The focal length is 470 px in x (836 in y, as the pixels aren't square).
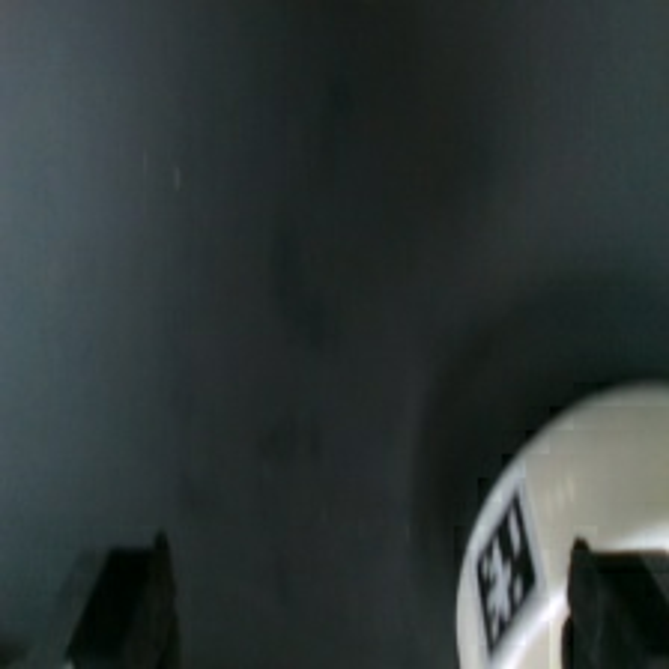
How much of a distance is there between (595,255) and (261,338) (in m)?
0.092

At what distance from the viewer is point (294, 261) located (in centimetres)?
12.9

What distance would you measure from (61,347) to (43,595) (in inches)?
2.48

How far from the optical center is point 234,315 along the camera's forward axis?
0.135 m

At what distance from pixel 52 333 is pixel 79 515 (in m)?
0.039

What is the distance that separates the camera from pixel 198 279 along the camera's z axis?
13.2 cm

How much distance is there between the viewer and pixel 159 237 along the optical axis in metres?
0.129

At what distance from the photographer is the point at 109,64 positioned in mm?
116

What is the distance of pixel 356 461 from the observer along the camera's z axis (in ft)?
0.483

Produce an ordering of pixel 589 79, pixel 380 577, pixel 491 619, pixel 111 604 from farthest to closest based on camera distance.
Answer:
pixel 380 577
pixel 491 619
pixel 589 79
pixel 111 604

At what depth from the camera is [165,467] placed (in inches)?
5.94

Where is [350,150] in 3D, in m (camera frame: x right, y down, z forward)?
(0.003, -0.026, 0.120)

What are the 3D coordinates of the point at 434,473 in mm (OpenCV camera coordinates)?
(30, 25, 148)

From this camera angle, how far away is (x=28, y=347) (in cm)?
14.0

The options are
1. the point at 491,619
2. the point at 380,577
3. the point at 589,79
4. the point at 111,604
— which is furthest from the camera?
the point at 380,577

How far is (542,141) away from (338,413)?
0.069 metres

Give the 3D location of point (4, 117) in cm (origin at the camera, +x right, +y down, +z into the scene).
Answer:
(-8.6, -3.1, 12.1)

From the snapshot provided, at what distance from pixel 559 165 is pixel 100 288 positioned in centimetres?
12.5

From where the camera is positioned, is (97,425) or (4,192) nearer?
(4,192)

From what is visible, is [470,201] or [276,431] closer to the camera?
[470,201]

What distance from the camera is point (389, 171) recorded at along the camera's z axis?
121 millimetres

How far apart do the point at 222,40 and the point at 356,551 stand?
0.098 m
